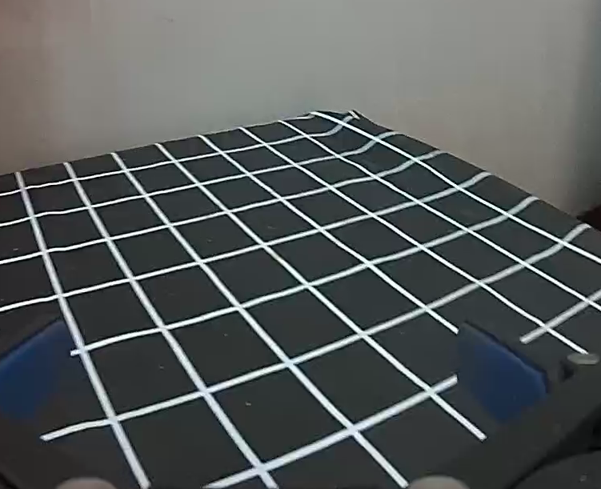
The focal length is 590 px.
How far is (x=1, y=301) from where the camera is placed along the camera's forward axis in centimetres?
27.3

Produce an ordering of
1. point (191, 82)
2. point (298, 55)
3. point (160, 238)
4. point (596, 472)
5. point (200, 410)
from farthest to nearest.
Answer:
point (298, 55)
point (191, 82)
point (160, 238)
point (200, 410)
point (596, 472)

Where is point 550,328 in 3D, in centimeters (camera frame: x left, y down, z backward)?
(-12.1, 4.2, -26.9)

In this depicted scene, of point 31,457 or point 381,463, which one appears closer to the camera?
point 31,457

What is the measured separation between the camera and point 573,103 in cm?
81.8

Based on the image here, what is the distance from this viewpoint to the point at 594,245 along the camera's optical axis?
33.3cm

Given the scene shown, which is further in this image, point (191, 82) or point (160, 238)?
point (191, 82)

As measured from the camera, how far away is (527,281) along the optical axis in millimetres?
306

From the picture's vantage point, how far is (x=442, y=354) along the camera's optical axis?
0.838 ft

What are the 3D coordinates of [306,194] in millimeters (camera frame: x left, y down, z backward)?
(-4, -33, -397)

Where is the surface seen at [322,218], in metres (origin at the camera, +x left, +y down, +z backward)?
(-0.013, -0.016, -0.369)

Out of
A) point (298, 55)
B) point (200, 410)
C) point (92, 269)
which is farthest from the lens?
point (298, 55)

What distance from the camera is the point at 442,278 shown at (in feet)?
1.011

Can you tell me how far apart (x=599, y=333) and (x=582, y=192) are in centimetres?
76.2

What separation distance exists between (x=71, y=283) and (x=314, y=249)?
13.3 centimetres

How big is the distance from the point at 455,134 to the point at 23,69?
493 millimetres

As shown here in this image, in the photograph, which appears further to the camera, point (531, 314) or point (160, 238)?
point (160, 238)

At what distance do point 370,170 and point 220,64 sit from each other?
0.167 meters

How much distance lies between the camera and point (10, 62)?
0.396m

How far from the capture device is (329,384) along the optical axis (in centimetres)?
23.9

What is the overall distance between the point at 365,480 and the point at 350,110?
1.479 ft

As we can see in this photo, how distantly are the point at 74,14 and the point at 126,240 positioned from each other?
0.661ft

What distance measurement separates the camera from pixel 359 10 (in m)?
0.547
